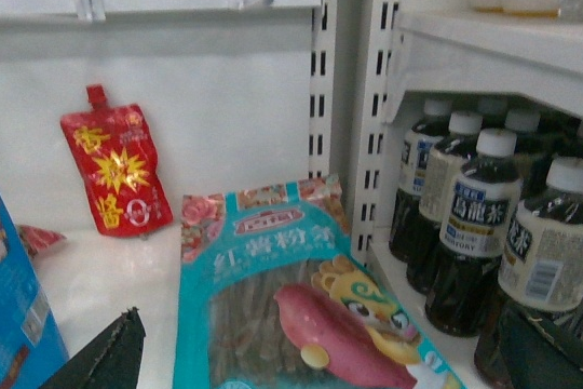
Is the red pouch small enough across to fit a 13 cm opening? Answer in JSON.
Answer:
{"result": true}
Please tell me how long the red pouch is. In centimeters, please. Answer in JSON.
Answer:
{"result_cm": 17.6}
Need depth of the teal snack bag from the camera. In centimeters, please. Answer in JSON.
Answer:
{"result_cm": 30.0}
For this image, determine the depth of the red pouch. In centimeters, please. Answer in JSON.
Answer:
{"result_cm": 50.2}
